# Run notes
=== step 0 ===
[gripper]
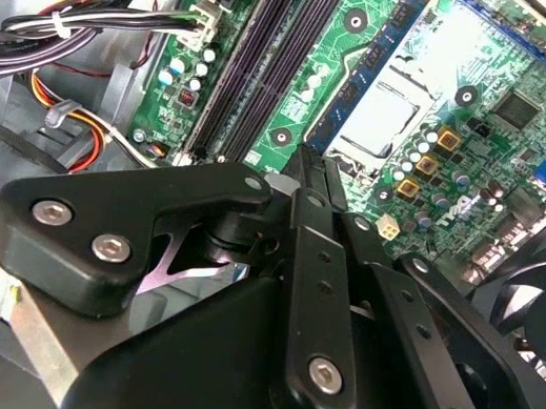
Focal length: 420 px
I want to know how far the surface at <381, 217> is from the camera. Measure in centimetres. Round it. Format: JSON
{"estimate_cm": 27}
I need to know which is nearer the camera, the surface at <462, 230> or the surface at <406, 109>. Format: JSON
{"estimate": "surface at <406, 109>"}
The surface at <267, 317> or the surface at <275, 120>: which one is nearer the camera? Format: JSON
{"estimate": "surface at <267, 317>"}
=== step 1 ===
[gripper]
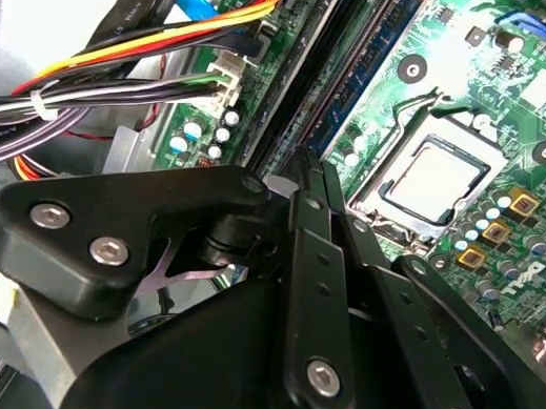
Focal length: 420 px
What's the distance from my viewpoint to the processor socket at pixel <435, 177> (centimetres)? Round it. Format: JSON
{"estimate_cm": 19}
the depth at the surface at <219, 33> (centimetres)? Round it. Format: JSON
{"estimate_cm": 13}
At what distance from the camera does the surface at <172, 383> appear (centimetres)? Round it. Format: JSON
{"estimate_cm": 6}
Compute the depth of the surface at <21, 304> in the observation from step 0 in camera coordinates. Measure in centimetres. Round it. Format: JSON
{"estimate_cm": 7}
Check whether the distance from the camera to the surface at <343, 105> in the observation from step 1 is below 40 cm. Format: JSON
{"estimate": true}
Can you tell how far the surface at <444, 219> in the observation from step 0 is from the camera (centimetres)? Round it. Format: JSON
{"estimate_cm": 27}
